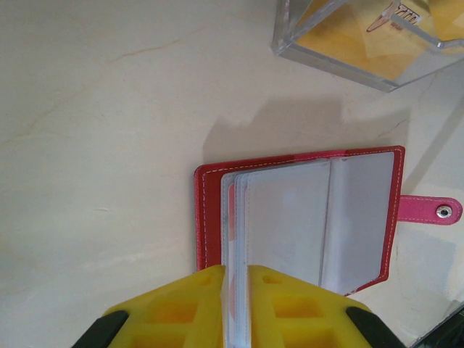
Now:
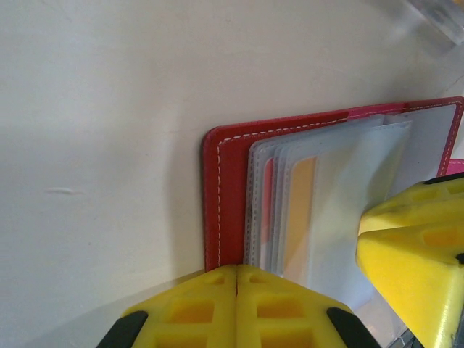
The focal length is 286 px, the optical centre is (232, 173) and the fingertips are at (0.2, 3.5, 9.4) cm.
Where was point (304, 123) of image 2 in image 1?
[260, 163]
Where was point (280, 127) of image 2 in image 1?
[242, 165]
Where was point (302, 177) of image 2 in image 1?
[255, 195]
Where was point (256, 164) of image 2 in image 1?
[222, 187]
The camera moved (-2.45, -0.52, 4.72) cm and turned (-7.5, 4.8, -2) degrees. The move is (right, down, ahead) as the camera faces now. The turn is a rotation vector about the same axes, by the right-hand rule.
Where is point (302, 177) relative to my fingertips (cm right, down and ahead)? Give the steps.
Same point in image 1: (255, 195)
Lens distortion: small
Without the rotation = (255, 195) rotated by (7.5, -4.8, 2) degrees = (231, 158)
Shift in x = 231 - 302 = -71 px
Pixels from centre = 231 - 232 = -1 px
Depth = (focal length * move right - pixels from centre * move ahead) / shift = (286 * (-2.45) - (-1) * 4.72) / (-71) = (-700.7 - (-4.72)) / (-71) = -695.98 / (-71) = 9.8 cm
Right of the camera = (x - centre x) * depth / focal length = (302 - 232) * 9.8 / 286 = 2.4 cm
Down from the camera = (y - centre y) * depth / focal length = (177 - 173) * 9.8 / 286 = 0.1 cm
Offset = (right, down, depth) - fingertips = (2.4, 0.1, 9.8) - (0.2, 3.5, 9.4) = (2.2, -3.4, 0.4) cm
Between the fingers? no
